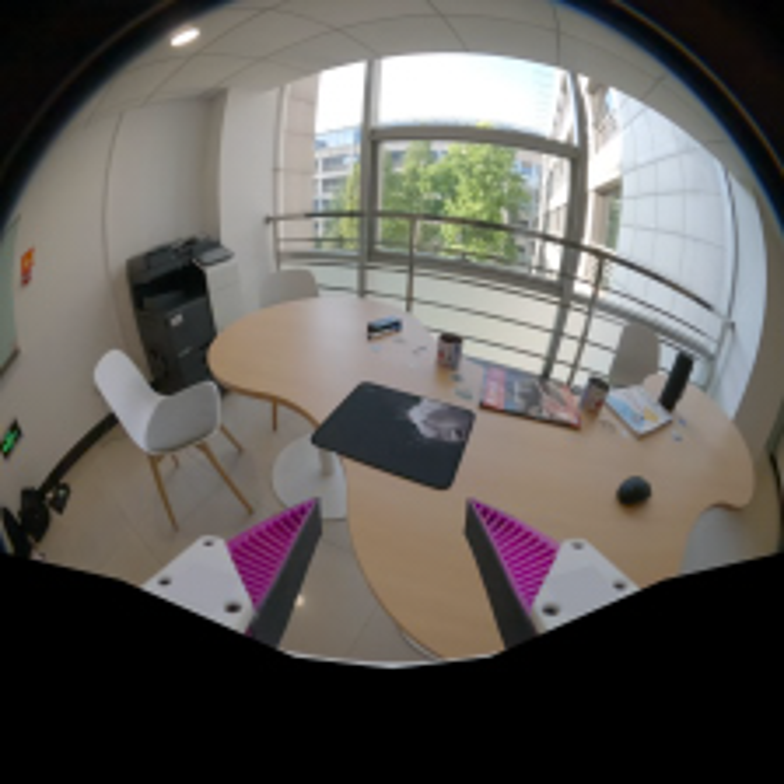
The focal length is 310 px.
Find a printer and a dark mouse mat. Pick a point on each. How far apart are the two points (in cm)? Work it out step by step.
Printer: at (169, 302), depth ≈ 148.5 cm
Dark mouse mat: at (379, 435), depth ≈ 63.0 cm
Gap across the image ≈ 152.3 cm
Depth gap = 148.5 - 63.0 = 85.5 cm
Total distance = sqrt(gap across the image^2 + depth gap^2) = sqrt(152.3^2 + 85.5^2) = 174.7 cm
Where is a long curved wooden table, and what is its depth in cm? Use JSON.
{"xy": [540, 477], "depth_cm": 53.9}
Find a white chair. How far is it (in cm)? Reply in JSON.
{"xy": [162, 411], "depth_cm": 109.8}
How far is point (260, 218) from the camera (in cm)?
218.0
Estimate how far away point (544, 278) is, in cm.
180.4
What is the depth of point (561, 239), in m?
1.52
